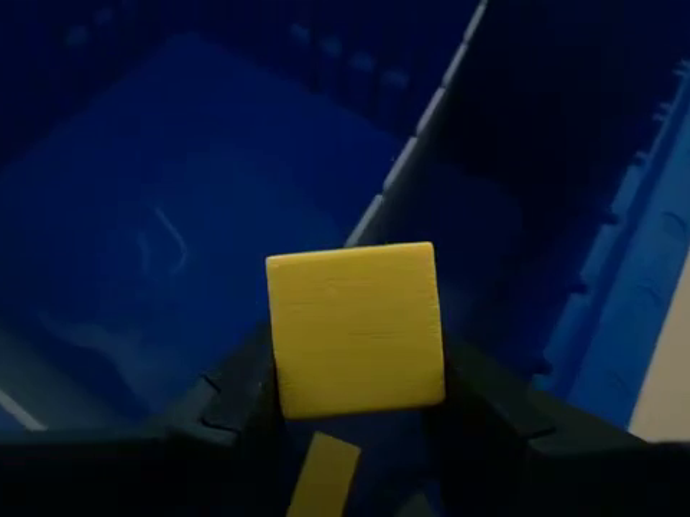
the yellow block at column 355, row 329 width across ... 1.2 inches
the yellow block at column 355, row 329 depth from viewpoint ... 3.4 inches
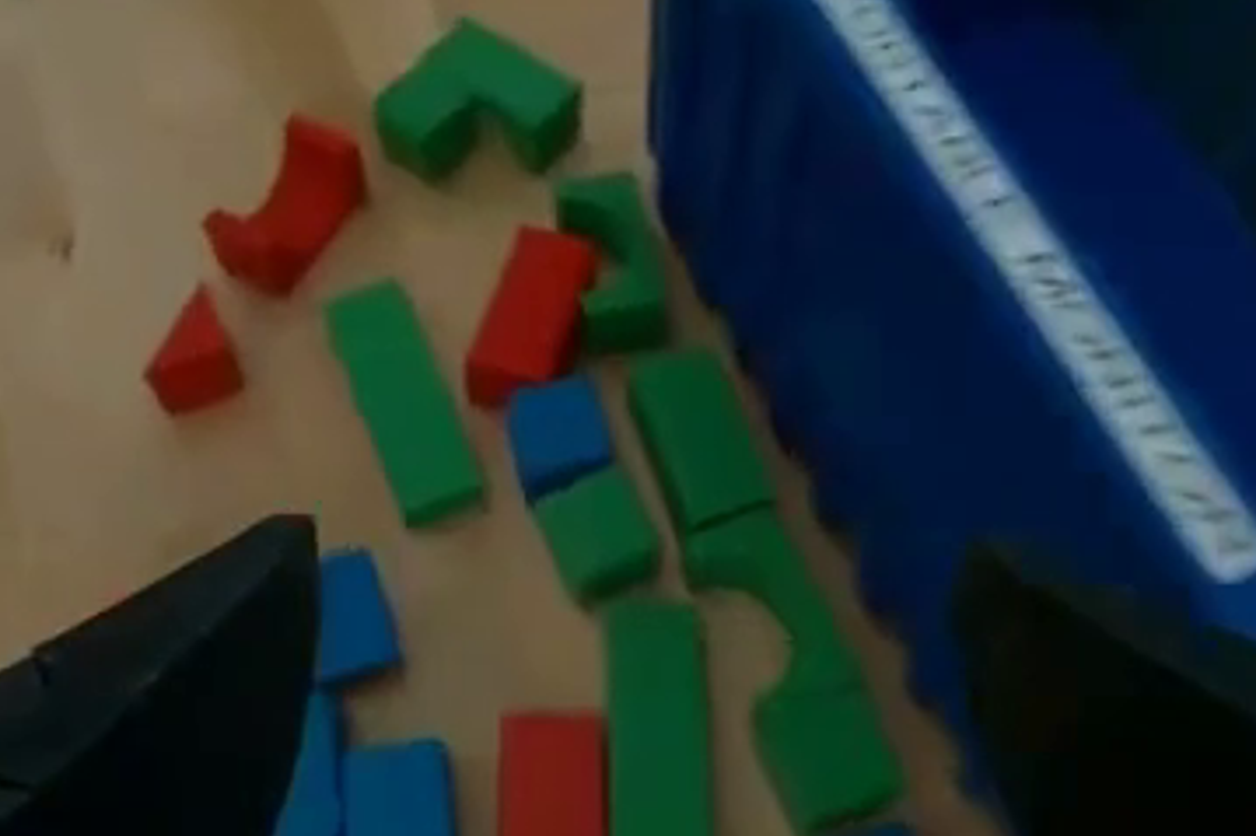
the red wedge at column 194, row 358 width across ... 1.2 inches
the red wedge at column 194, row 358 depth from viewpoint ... 15.3 inches
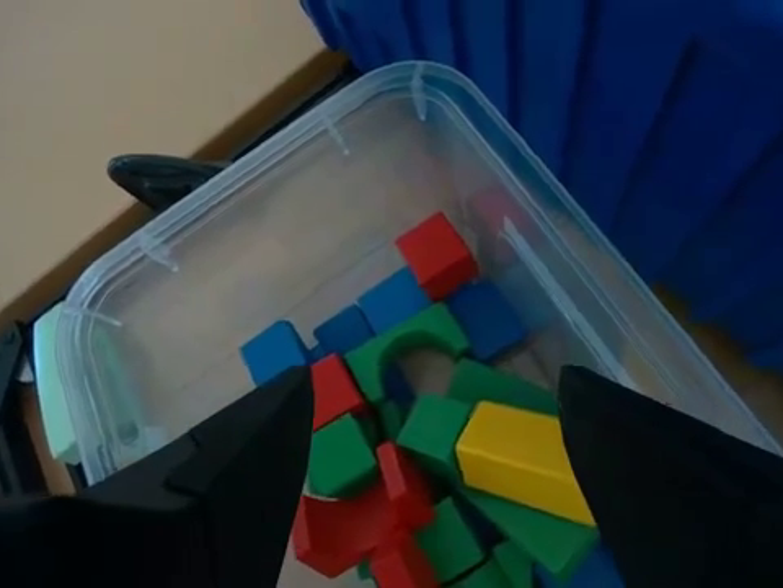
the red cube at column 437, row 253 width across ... 1.2 inches
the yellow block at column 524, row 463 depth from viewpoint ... 8.6 inches
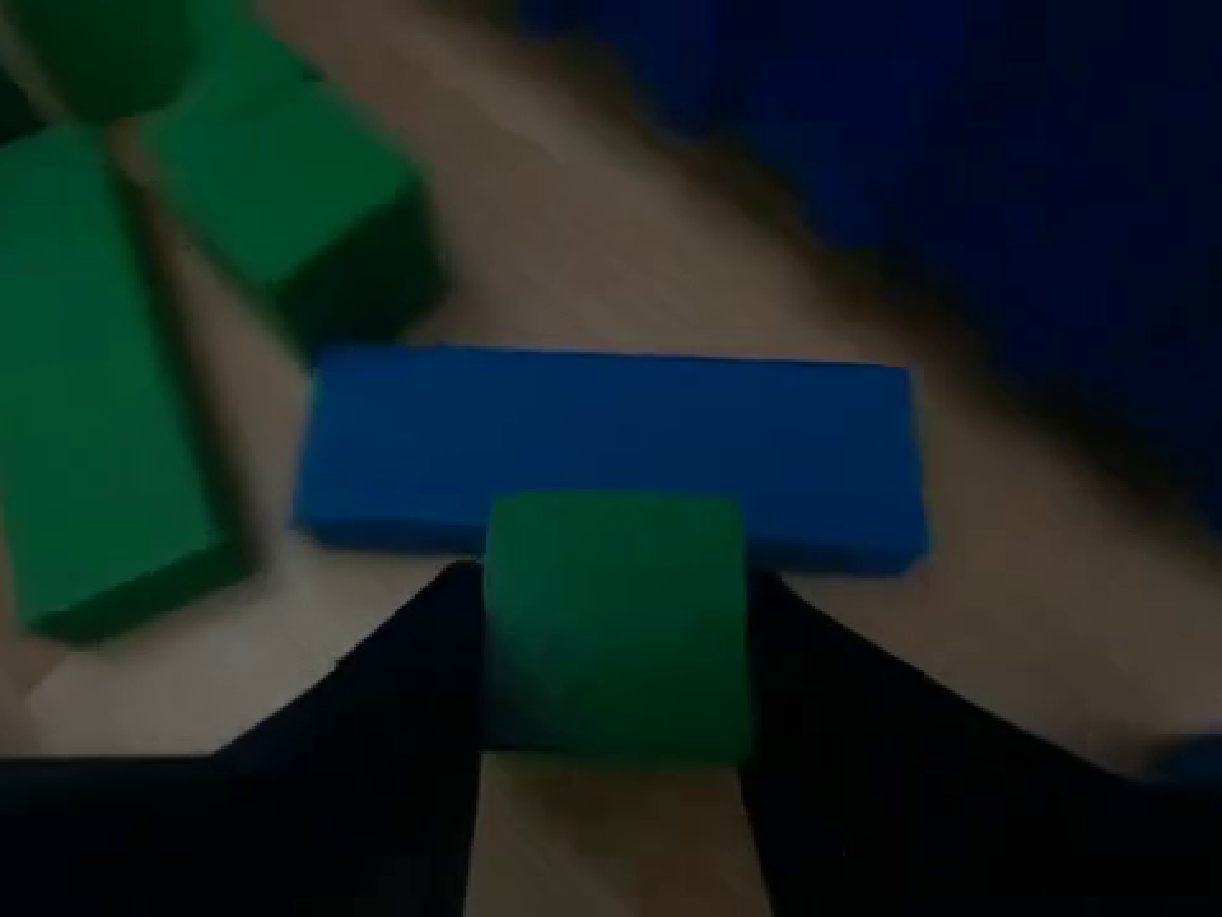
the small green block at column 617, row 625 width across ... 1.1 inches
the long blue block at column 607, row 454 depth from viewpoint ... 4.6 inches
